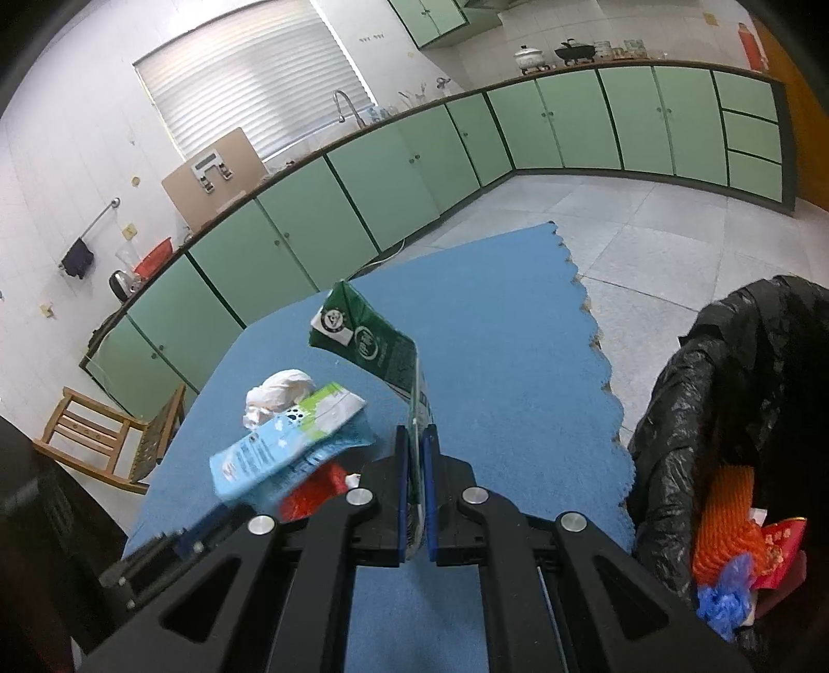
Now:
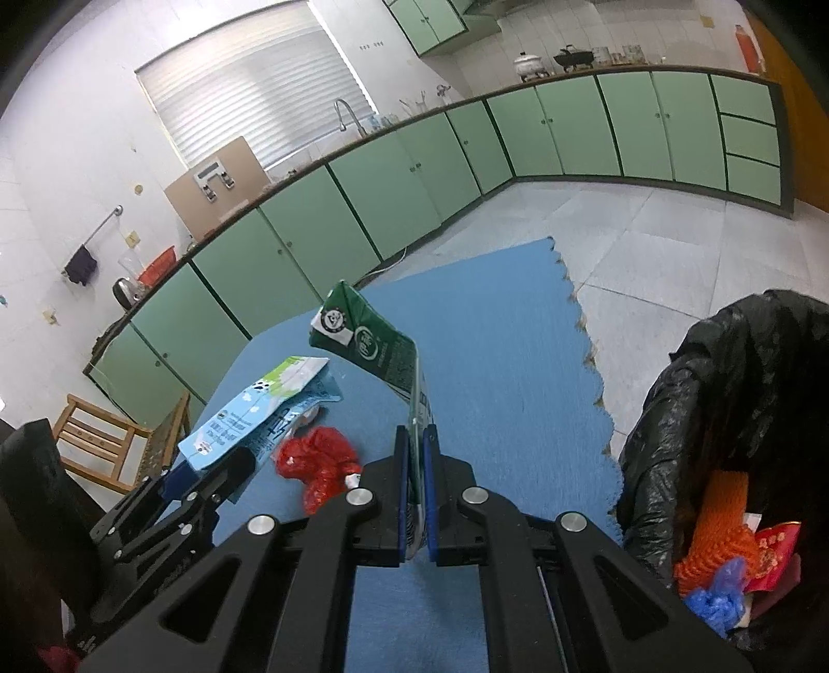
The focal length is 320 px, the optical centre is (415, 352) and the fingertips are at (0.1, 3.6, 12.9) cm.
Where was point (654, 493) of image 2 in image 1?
[670, 482]
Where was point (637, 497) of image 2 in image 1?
[651, 488]
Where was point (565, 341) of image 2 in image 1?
[569, 329]
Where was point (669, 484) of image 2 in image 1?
[686, 473]
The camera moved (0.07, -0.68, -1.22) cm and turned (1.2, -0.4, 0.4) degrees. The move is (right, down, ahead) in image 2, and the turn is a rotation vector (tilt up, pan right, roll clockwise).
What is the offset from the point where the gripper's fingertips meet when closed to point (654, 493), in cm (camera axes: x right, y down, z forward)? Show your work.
Same point in image 1: (670, 482)
Lens distortion: too large to triangulate
Depth ≈ 11.3 cm
Right of the camera ≈ 11.8 cm
Down from the camera ≈ 7.0 cm
From the fingertips = (right, down, depth) - fingertips = (11.8, 7.0, 11.3) - (0.1, 3.6, 12.9) = (11.7, 3.4, -1.6) cm
Between the fingers? no
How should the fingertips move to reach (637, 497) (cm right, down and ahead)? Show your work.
Same point in image 1: (651, 488)
Lens distortion: too large to triangulate
Depth ≈ 12.0 cm
Right of the camera ≈ 11.2 cm
Down from the camera ≈ 7.3 cm
From the fingertips = (right, down, depth) - fingertips = (11.2, 7.3, 12.0) - (0.1, 3.6, 12.9) = (11.1, 3.7, -0.9) cm
Between the fingers? no
